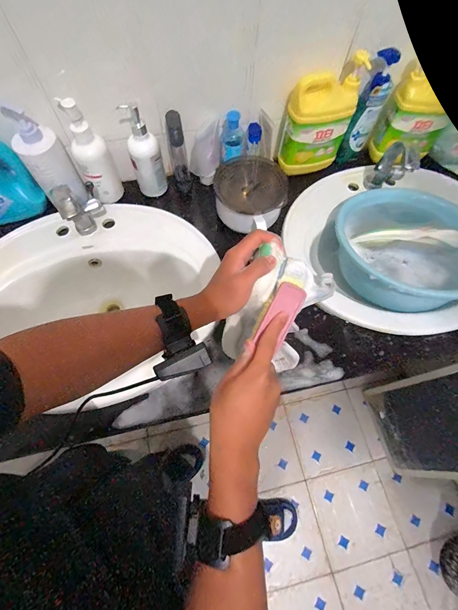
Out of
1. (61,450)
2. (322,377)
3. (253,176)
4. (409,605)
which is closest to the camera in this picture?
(61,450)

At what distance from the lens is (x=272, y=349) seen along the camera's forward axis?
0.346m

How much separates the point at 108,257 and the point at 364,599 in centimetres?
142.3

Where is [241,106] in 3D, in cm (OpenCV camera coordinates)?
(2.7, -43.7, 64.3)

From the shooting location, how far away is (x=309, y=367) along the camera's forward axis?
57.1 cm

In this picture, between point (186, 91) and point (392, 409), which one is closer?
point (186, 91)

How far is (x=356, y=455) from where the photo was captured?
46.97 inches

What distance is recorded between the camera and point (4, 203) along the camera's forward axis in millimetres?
634

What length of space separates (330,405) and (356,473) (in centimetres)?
26.7

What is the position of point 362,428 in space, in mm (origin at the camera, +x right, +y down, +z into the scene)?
(556, 515, 1210)

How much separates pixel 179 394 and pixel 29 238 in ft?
1.581

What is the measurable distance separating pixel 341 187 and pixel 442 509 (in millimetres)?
1168

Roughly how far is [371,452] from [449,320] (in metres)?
0.817

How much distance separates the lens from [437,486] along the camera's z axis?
104.1 cm

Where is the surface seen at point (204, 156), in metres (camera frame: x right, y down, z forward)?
(-0.056, -0.340, 0.669)

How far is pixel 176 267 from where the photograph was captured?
2.207 ft

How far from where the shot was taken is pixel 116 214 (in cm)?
68.3

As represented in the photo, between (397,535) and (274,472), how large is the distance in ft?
1.576

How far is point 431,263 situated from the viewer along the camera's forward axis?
0.635 metres

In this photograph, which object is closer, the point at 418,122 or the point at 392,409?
the point at 418,122

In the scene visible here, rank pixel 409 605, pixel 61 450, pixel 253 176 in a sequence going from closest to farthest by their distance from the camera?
1. pixel 61 450
2. pixel 253 176
3. pixel 409 605

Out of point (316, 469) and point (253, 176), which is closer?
point (253, 176)

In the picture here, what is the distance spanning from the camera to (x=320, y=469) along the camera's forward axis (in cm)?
117.7
